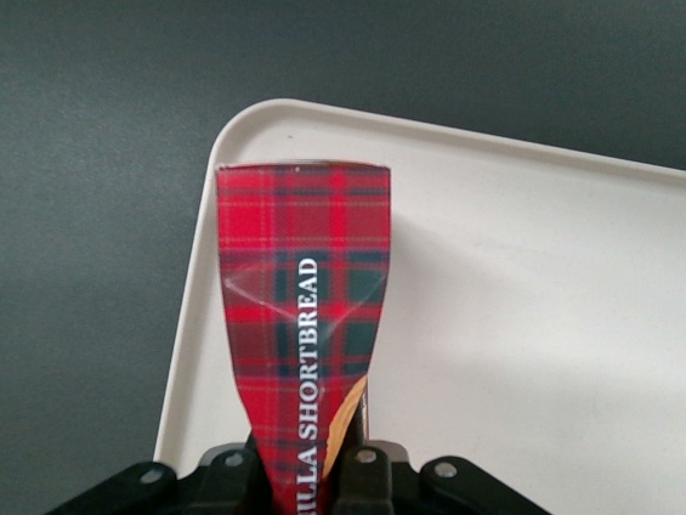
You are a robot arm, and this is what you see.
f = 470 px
Question: What depth does the camera see the red cookie box at (302,356) at in millimetres? Answer in JSON.
Answer: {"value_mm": 106}

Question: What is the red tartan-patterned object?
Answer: It is a package of shortbread.

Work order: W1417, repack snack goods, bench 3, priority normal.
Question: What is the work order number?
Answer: W1417

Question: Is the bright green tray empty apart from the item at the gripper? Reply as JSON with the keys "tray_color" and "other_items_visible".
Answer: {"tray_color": "off-white, not bright green", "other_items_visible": false}

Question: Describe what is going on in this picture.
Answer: A black gripper reaches in from the bottom of the view, with a red plaid shortbread package at its jaws. The package is over a pale, round-cornered tray, which sits on a dark grey surface.

